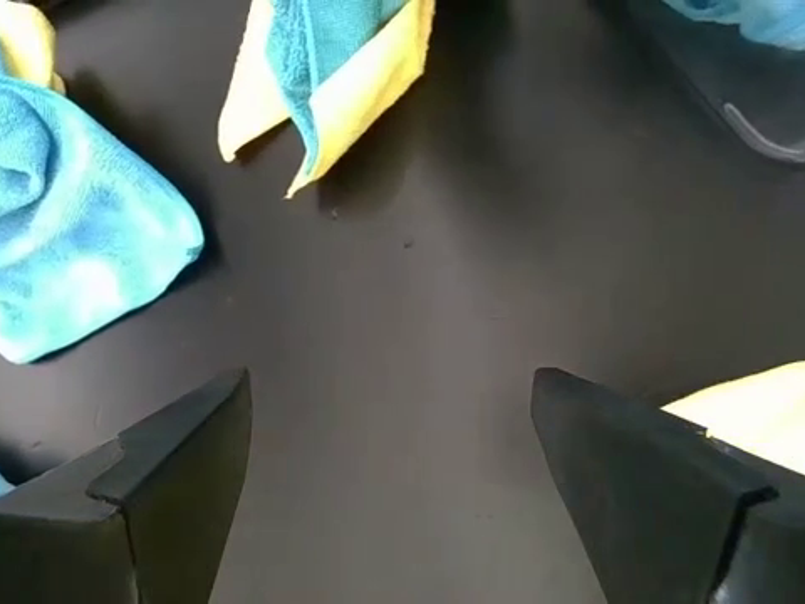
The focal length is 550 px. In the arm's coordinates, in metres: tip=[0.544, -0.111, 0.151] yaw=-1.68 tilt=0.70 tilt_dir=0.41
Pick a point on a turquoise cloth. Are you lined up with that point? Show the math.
Turquoise cloth: pixel (319, 27)
Where the gripper would land if it went straight down: (498, 423)
Error right in the image ≈ -0.061 m
Error up in the image ≈ 0.183 m
Image right, in the arm's axes = (cos(yaw), sin(yaw)) = (cos(-1.68), sin(-1.68)) = (-0.109, -0.994)
Image up, in the arm's axes = (-sin(yaw), cos(yaw)) = (0.994, -0.109)
Move = error right × image right + error up × image up = -0.061 × (-0.109, -0.994) + 0.183 × (0.994, -0.109) = (0.189, 0.041) m
Goal = tip + move = (0.544, -0.111) + (0.189, 0.041) = (0.733, -0.070) m
Length of the move = √(0.189² + 0.041²) = 0.193 m
Lined up (within 0.02 m)? 0.193 ≥ 0.02, so no
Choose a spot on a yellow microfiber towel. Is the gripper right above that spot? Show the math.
Yellow microfiber towel: pixel (376, 74)
Where the gripper would land if it went straight down: (498, 423)
Error right in the image ≈ -0.040 m
Error up in the image ≈ 0.166 m
Image right, in the arm's axes = (cos(yaw), sin(yaw)) = (cos(-1.68), sin(-1.68)) = (-0.109, -0.994)
Image up, in the arm's axes = (-sin(yaw), cos(yaw)) = (0.994, -0.109)
Move = error right × image right + error up × image up = -0.040 × (-0.109, -0.994) + 0.166 × (0.994, -0.109) = (0.169, 0.022) m
Goal = tip + move = (0.544, -0.111) + (0.169, 0.022) = (0.713, -0.089) m
Length of the move = √(0.169² + 0.022²) = 0.170 m
Lined up (within 0.02 m)? 0.170 ≥ 0.02, so no
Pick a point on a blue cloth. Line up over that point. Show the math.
Blue cloth: pixel (62, 242)
Where the gripper would land if it went straight down: (498, 423)
Error right in the image ≈ -0.245 m
Error up in the image ≈ 0.111 m
Image right, in the arm's axes = (cos(yaw), sin(yaw)) = (cos(-1.68), sin(-1.68)) = (-0.109, -0.994)
Image up, in the arm's axes = (-sin(yaw), cos(yaw)) = (0.994, -0.109)
Move = error right × image right + error up × image up = -0.245 × (-0.109, -0.994) + 0.111 × (0.994, -0.109) = (0.137, 0.231) m
Goal = tip + move = (0.544, -0.111) + (0.137, 0.231) = (0.681, 0.120) m
Length of the move = √(0.137² + 0.231²) = 0.269 m
Already lined up (within 0.02 m)? 0.269 ≥ 0.02, so no
